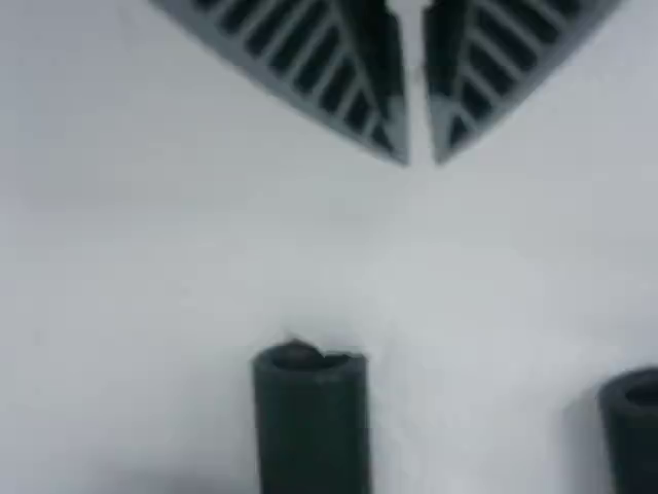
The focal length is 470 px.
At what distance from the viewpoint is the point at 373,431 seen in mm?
148

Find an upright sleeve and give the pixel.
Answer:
[309, 413]

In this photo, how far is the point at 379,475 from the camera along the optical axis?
0.471 feet

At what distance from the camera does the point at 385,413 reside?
149 mm
